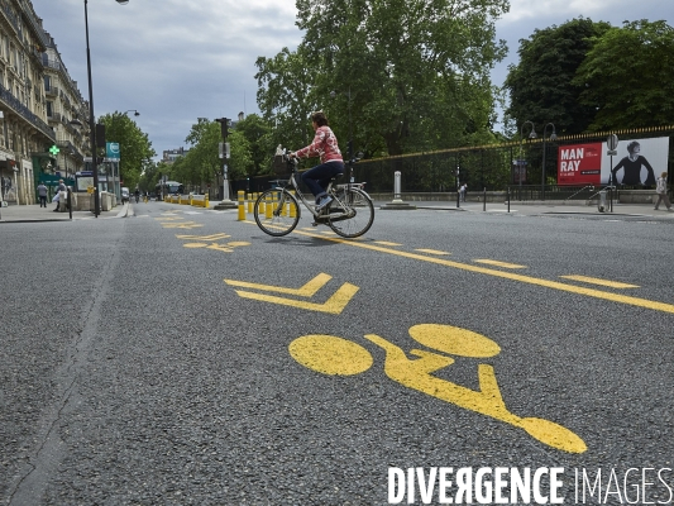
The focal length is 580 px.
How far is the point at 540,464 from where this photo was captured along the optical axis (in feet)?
5.51

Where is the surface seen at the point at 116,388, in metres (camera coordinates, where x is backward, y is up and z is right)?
(-2.34, -0.55, -0.89)

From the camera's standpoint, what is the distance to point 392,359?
2.68m

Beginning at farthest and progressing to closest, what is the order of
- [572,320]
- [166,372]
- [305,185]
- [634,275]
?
[305,185]
[634,275]
[572,320]
[166,372]

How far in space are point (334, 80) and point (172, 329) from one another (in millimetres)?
36780

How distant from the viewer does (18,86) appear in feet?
162

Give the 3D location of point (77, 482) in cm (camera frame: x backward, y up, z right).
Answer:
(-161, -64, -72)

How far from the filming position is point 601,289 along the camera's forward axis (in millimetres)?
4385

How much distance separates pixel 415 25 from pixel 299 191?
3159 centimetres

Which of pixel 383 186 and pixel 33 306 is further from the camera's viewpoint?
pixel 383 186

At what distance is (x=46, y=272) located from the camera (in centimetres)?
566

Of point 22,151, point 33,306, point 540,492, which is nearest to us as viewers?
point 540,492

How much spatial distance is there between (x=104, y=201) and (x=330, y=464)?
93.2 ft

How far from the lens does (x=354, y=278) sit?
5.03 metres

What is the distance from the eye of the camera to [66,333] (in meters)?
3.27

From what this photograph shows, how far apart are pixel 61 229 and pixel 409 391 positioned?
12.5 m

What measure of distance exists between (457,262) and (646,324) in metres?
2.87

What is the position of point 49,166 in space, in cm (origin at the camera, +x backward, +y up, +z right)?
(-5641, 848, -2812)

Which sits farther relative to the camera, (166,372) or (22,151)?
(22,151)

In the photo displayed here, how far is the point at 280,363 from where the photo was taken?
264 centimetres

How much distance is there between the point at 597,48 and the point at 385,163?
53.8ft

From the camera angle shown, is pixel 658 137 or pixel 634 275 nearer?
pixel 634 275

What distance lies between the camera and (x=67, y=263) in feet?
20.7
